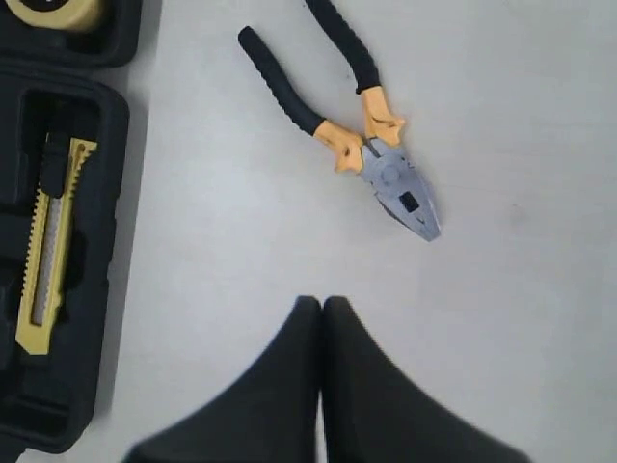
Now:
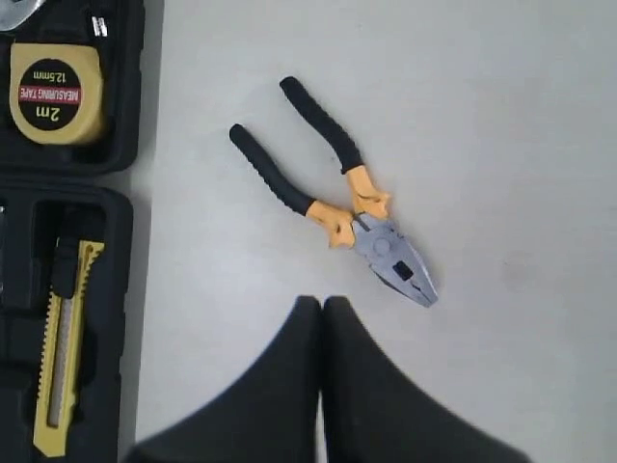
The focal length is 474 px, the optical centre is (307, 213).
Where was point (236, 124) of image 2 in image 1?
[247, 27]
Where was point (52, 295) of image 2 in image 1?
[40, 192]
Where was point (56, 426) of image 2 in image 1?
[40, 325]
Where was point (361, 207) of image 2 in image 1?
[373, 131]
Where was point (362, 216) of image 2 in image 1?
[373, 141]
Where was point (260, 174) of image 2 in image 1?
[269, 85]
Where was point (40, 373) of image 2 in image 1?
[25, 271]
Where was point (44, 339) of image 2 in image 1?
[30, 237]
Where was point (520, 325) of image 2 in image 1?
[519, 267]
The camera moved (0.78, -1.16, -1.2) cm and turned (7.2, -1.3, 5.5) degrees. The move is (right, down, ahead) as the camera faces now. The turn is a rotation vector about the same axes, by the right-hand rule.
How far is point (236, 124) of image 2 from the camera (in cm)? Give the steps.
Match in image 1: (247, 27)
Lens distortion: small
Without the rotation = (247, 27) rotated by (-7.2, 1.3, -5.5) degrees = (246, 99)
Parallax in y = 99 - 124 = -25 px
Pixels from centre = 99 - 213 = -114 px
Depth = (focal length * move down - pixels from centre * move ahead) / parallax = (474 * (-1.16) - (-114) * (-1.2)) / (-25) = (-549.84 - 136.8) / (-25) = -686.64 / (-25) = 27.5 cm
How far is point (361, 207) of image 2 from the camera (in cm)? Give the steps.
Match in image 1: (373, 131)
Lens distortion: small
Without the rotation = (373, 131) rotated by (-7.2, 1.3, -5.5) degrees = (378, 185)
Parallax in y = 185 - 207 = -22 px
Pixels from centre = 185 - 213 = -28 px
Depth = (focal length * move down - pixels from centre * move ahead) / parallax = (474 * (-1.16) - (-28) * (-1.2)) / (-22) = (-549.84 - 33.6) / (-22) = -583.44 / (-22) = 26.5 cm
